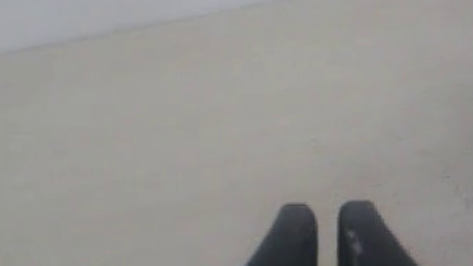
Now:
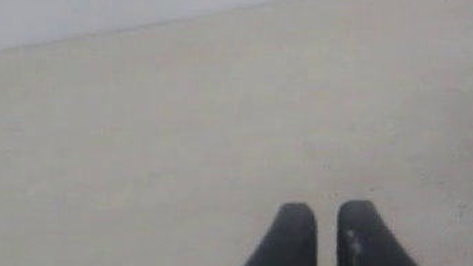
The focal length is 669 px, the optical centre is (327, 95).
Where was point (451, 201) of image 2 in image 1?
[459, 195]
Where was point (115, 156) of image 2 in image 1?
[122, 156]
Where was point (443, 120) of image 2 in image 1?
[449, 115]
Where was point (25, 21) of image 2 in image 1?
[31, 23]
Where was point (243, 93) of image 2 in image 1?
[248, 91]
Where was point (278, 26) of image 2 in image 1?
[283, 23]
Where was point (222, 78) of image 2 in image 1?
[228, 76]
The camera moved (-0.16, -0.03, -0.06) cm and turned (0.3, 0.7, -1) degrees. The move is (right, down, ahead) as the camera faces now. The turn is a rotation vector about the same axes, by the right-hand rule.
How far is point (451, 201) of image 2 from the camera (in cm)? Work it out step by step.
Match in image 1: (459, 195)
Lens distortion: small
With the camera's turn undone = (459, 195) rotated by (-0.3, -0.7, 1) degrees = (449, 201)
Shift in x = 449 - 451 = -2 px, too small to triangulate
Estimated depth ≈ 39.5 cm
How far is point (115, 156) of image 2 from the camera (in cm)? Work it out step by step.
Match in image 1: (122, 156)
Lens distortion: small
With the camera's turn undone = (122, 156) rotated by (-0.3, -0.7, 1) degrees = (112, 156)
Shift in x = 112 - 115 = -3 px, too small to triangulate
Estimated depth ≈ 48.6 cm
